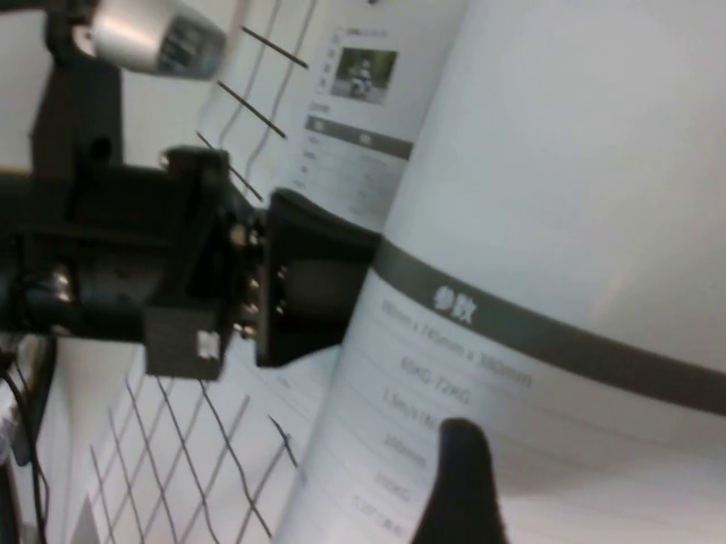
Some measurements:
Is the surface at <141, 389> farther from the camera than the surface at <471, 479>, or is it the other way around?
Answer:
surface at <141, 389>
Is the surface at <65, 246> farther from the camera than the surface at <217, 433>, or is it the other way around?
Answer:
surface at <217, 433>
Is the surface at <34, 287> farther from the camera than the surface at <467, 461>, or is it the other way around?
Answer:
surface at <34, 287>
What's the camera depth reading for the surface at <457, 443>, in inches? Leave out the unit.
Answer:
4.1
